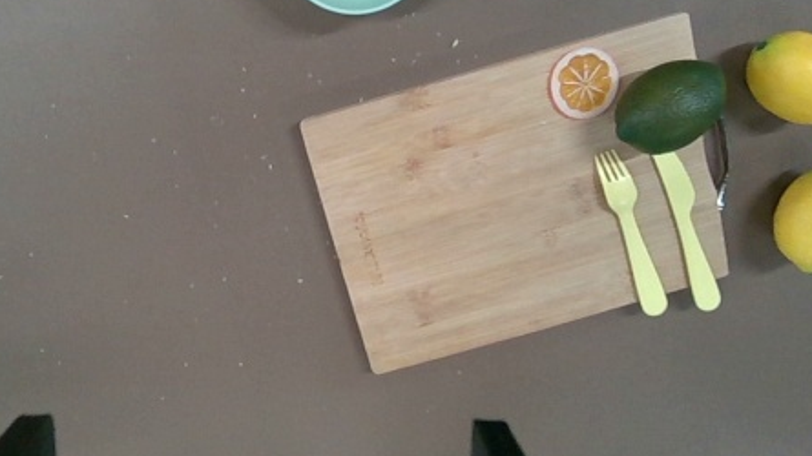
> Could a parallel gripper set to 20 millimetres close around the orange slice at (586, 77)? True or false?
False.
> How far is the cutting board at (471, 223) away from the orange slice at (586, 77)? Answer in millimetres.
~152 millimetres.
